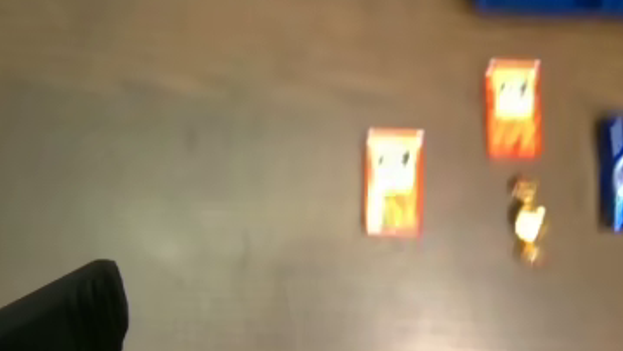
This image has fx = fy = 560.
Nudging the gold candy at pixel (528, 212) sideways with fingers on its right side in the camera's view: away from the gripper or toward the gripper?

toward the gripper

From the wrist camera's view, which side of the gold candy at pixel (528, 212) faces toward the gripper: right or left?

left

